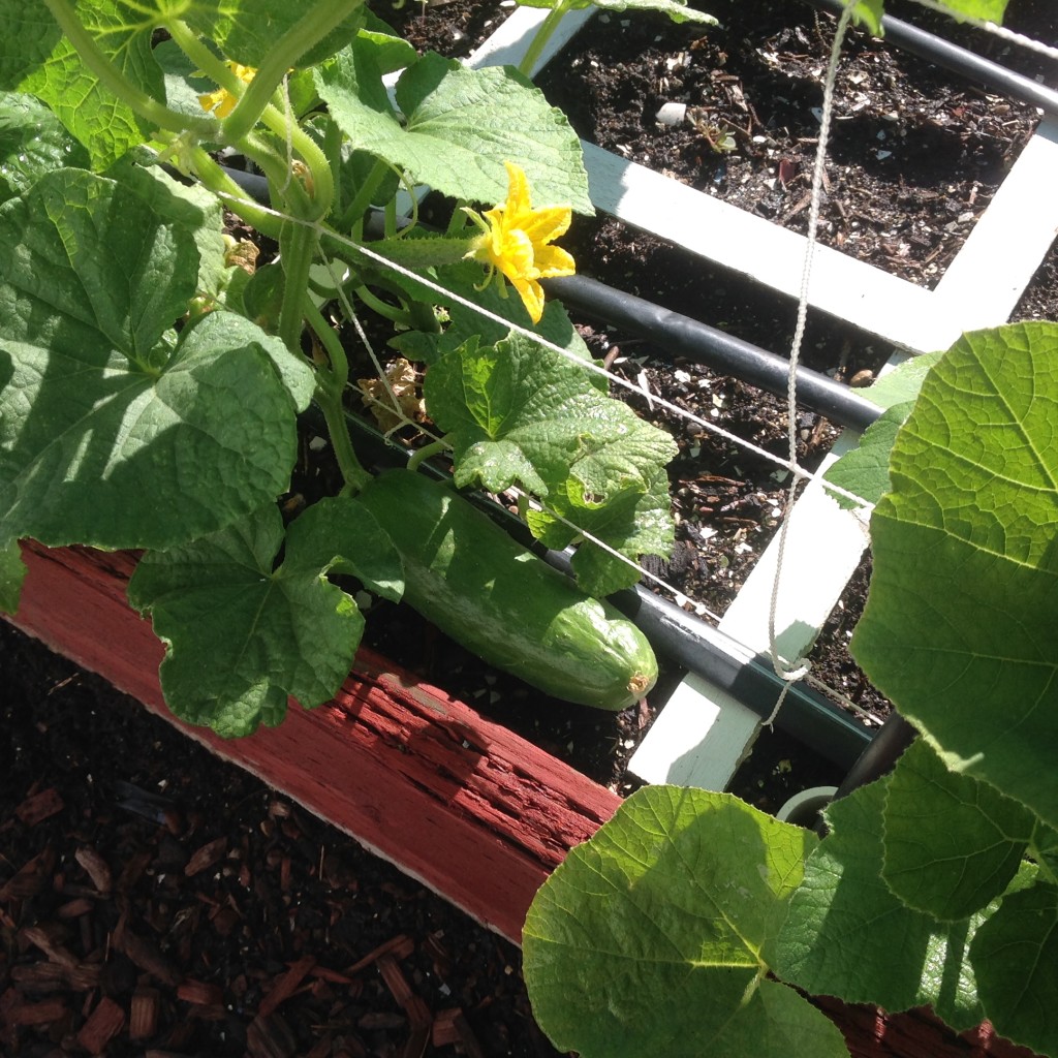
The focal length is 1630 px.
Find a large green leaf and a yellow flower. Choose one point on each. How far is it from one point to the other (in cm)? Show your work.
Large green leaf: pixel (458, 127), depth: about 77.8 cm
Yellow flower: pixel (524, 243), depth: about 77.0 cm
Difference in the image plane: about 6.5 cm
Depth difference = 77.8 - 77.0 = 0.8 cm
Total distance = sqrt(difference in the image plane^2 + depth difference^2) = sqrt(6.5^2 + 0.8^2) = 6.5 cm
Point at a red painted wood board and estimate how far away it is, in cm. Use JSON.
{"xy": [355, 750], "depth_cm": 82.3}
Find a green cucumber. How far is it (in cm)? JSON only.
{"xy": [508, 597], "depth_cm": 86.3}
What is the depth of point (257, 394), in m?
0.683
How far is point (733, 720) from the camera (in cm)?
89.5
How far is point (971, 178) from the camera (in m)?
1.097
